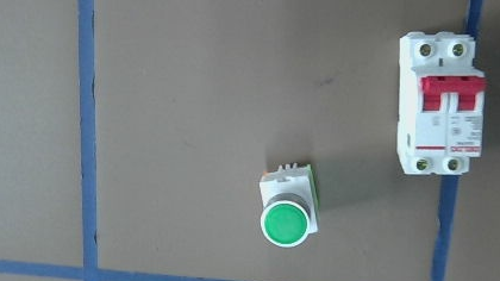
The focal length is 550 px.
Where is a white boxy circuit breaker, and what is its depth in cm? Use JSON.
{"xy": [439, 130], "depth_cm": 28.3}
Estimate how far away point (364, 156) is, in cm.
35.6
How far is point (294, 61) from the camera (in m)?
0.344
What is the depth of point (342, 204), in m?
0.364
